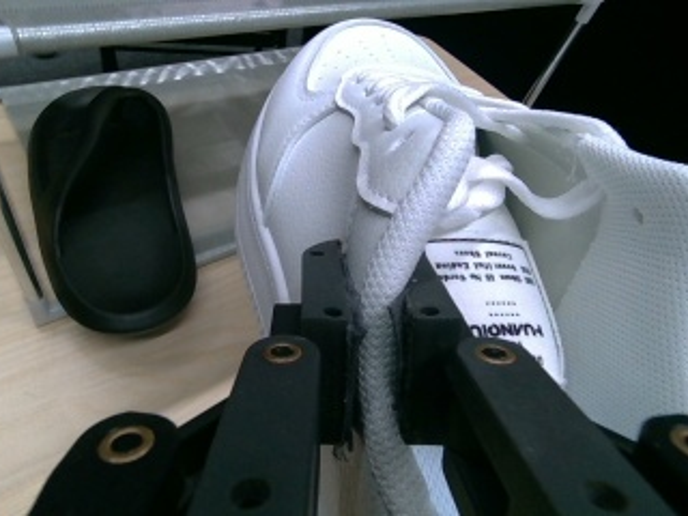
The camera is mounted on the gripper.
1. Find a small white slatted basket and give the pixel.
small white slatted basket not visible
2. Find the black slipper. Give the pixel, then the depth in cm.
x=115, y=213, 33 cm
